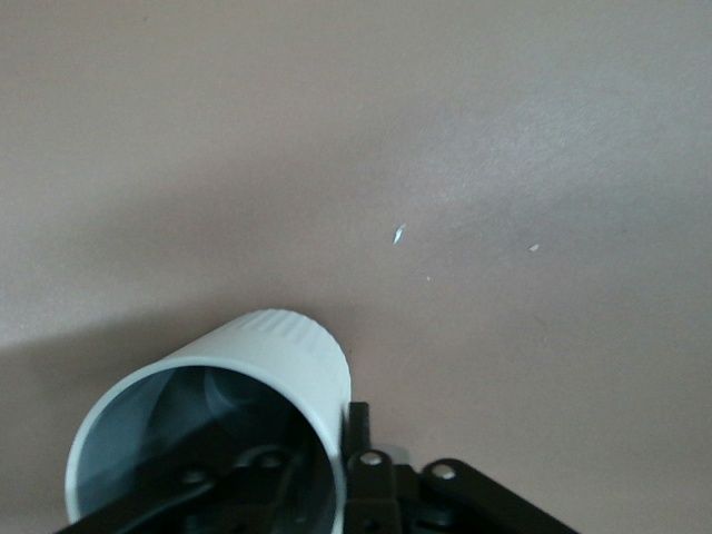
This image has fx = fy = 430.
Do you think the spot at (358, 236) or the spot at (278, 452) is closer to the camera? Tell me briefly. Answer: Going with the spot at (278, 452).
